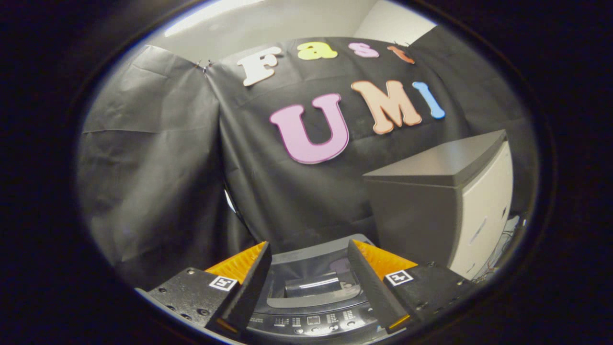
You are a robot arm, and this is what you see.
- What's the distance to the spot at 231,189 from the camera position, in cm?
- Close to 56.1cm.
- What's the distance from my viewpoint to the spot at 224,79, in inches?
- Roughly 22.9in.
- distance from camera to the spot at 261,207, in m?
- Its depth is about 0.570m.
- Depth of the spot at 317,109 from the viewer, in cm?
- Roughly 58.3cm from the viewpoint.
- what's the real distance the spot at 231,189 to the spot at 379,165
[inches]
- The distance is about 23.5in.
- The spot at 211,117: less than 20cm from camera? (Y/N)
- N
